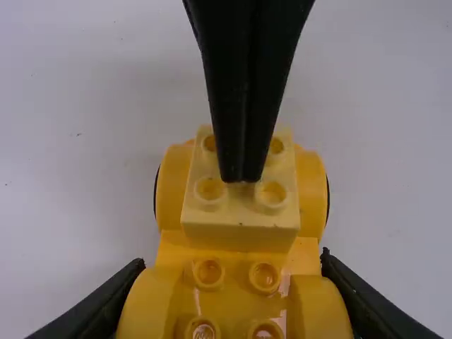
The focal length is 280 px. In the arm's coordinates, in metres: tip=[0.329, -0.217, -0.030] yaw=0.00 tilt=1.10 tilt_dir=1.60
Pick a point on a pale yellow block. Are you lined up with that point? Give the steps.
Pale yellow block: pixel (240, 233)
Spot straight below the gripper: (233, 272)
Error right in the image ≈ 0.004 m
Error up in the image ≈ 0.002 m
Image right, in the arm's axes = (cos(yaw), sin(yaw)) = (cos(0.00), sin(0.00)) = (1.000, 0.000)
Image up, in the arm's axes = (-sin(yaw), cos(yaw)) = (0.000, 1.000)
Move = error right × image right + error up × image up = 0.004 × (1.000, 0.000) + 0.002 × (0.000, 1.000) = (0.004, 0.002) m
Goal = tip + move = (0.329, -0.217) + (0.004, 0.002) = (0.333, -0.215) m
Distance to move = √(0.004² + 0.002²) = 0.004 m
Lined up (within 0.02 m)? 0.004 < 0.02, so yes
